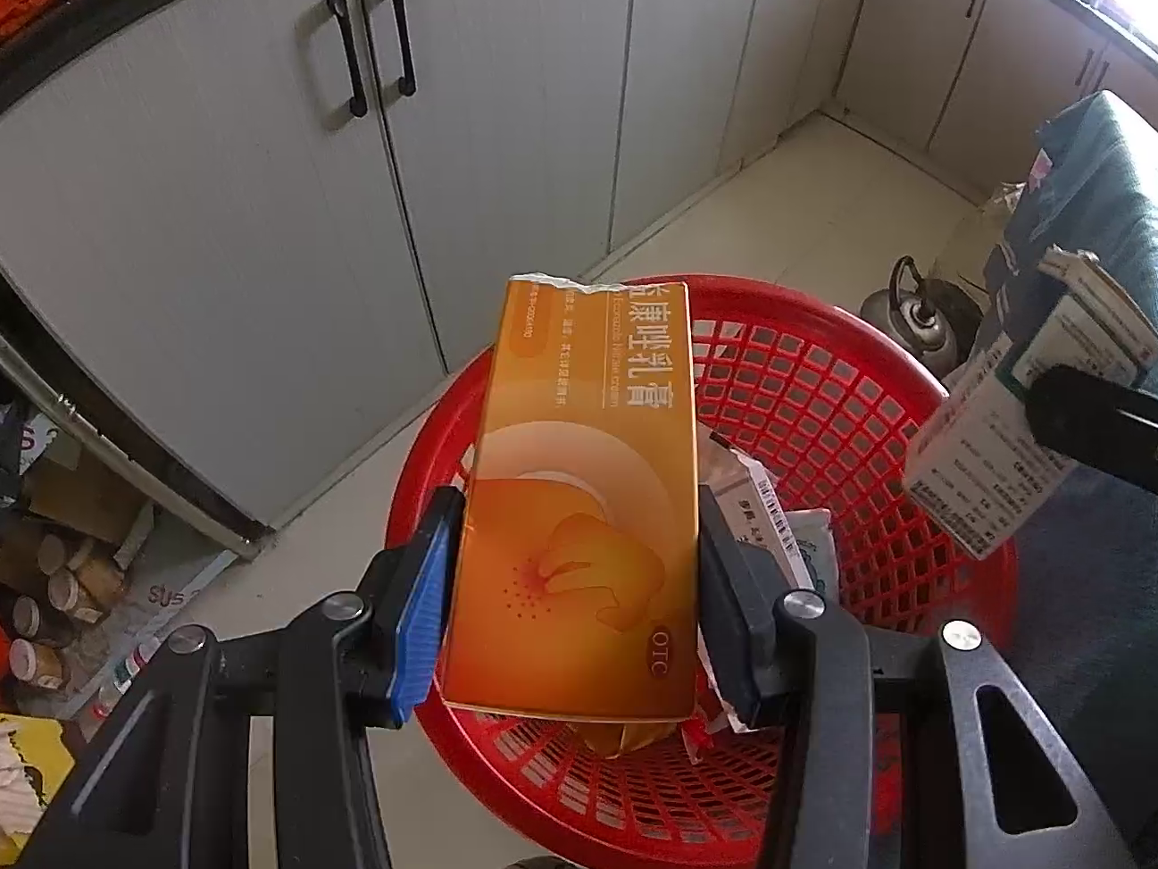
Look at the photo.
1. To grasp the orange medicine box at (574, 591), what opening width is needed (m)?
~0.045 m
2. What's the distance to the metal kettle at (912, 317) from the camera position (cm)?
~86.0 cm
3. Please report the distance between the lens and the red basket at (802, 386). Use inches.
~8.6 in
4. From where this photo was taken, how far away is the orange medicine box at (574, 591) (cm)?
~9.5 cm
